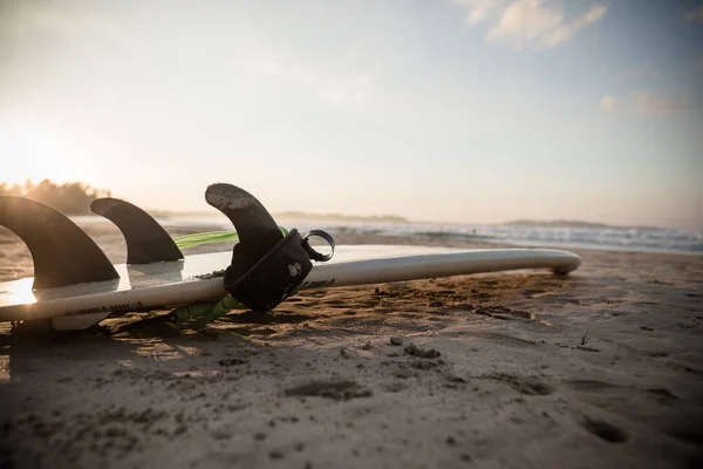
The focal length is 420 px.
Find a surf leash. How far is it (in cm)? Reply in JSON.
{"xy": [251, 259], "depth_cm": 52.7}
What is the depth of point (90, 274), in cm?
61.2
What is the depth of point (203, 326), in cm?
58.5
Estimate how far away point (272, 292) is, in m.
0.52
